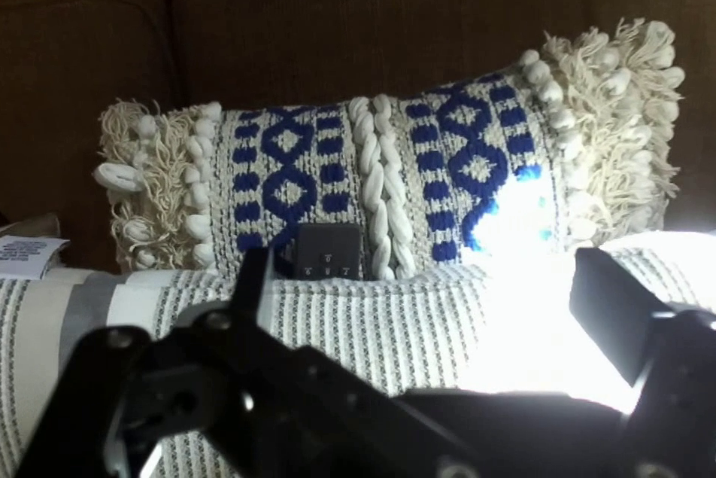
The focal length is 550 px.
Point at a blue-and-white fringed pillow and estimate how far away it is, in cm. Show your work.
Location: (509, 162)
Edge pixels: (112, 214), (672, 124)
Size in pixels = sqrt((672 - 112)^2 + (214 - 124)^2) = 567 px
Actual size ≈ 43.8 cm
Distance = focal length * actual size / size in pixels = 550 * 43.8 / 567 = 42.5 cm
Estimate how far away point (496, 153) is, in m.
0.395
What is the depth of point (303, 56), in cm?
49.6
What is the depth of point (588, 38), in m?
0.408
